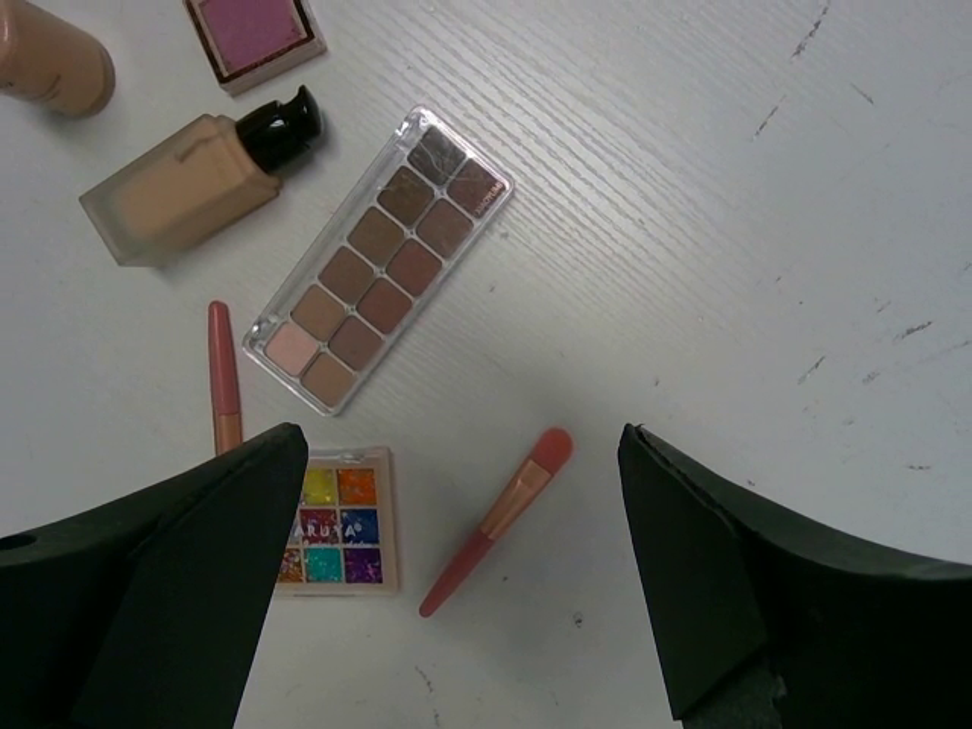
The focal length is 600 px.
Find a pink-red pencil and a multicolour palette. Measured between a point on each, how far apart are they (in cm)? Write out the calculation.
Pink-red pencil: pixel (552, 451), depth ≈ 26.5 cm
Multicolour palette: pixel (339, 553), depth ≈ 27.8 cm
Offset across the image ≈ 11.0 cm
Depth offset = 27.8 − 26.5 = 1.3 cm
Distance = √(offset across the image² + depth offset²) = √(11.0² + 1.3²) = 11.1 cm
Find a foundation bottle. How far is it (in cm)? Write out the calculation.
Location: (207, 175)
Edge pixels: (104, 238), (316, 109)
Apparent size = √((316 − 104)² + (238 − 109)²) = 248 px
True size ≈ 10.1 cm
Depth = focal length × true size / apparent size = 600 × 10.1 / 248 = 24.4 cm
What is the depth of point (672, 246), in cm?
24.8
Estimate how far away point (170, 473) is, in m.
0.284
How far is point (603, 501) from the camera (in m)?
0.269
